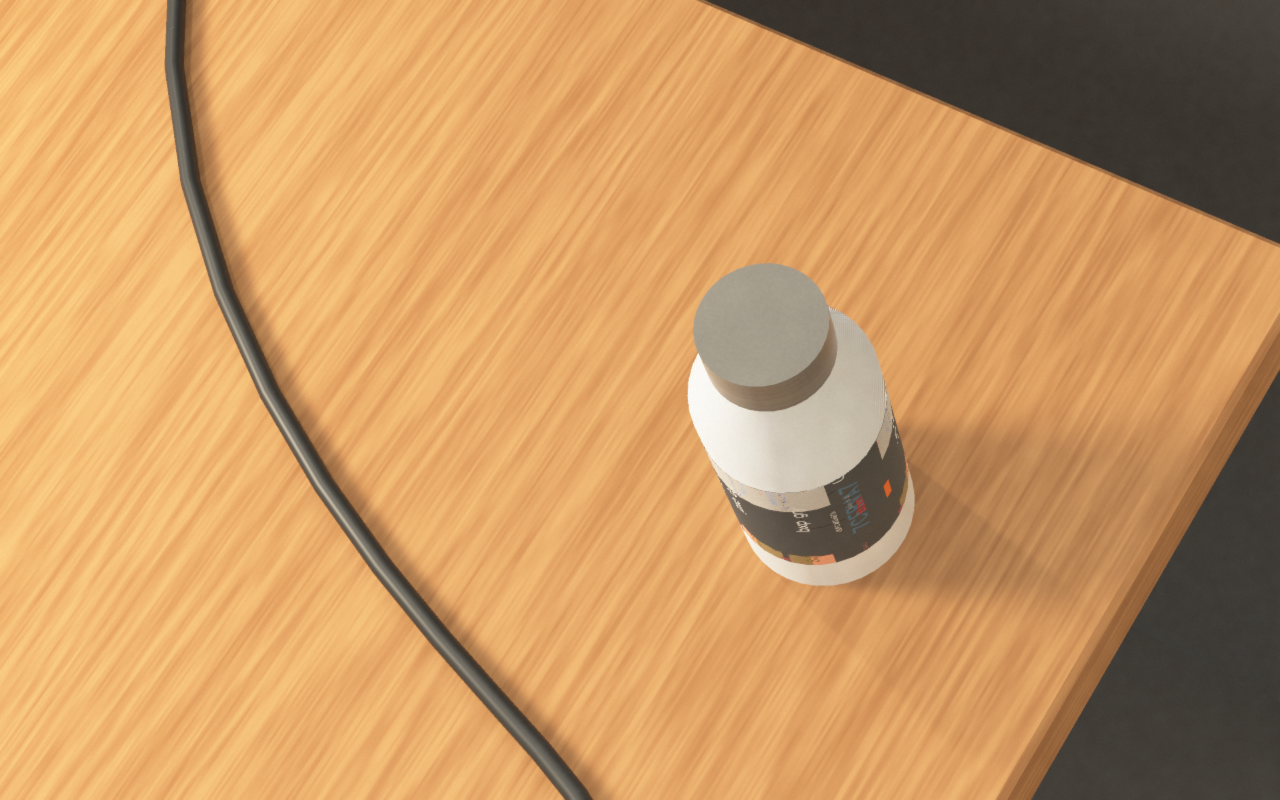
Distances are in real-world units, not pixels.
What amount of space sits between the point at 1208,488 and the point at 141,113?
0.33 meters

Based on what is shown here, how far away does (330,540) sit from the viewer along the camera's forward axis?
0.63 m

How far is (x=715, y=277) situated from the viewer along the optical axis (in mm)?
638

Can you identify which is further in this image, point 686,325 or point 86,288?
point 86,288

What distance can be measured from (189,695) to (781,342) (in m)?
0.20

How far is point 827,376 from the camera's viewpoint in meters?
0.52

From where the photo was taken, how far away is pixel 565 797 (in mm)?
580

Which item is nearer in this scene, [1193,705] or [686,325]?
[686,325]

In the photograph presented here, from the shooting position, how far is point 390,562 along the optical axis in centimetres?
61.7

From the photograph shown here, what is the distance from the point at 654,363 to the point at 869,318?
0.06 metres

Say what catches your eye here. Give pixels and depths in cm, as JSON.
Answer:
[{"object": "bottle", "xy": [799, 426], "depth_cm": 52.2}]

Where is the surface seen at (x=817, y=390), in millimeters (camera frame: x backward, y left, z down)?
(-517, -39, -2)

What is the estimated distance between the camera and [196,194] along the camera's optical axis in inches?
26.74

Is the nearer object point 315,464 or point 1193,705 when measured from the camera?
point 315,464

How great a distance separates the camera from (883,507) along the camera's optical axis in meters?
0.57

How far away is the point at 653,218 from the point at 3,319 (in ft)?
0.63

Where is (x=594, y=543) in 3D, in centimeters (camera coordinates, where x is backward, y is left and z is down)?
(-61.2, 1.2, 3.7)

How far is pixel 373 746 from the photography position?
0.60 meters
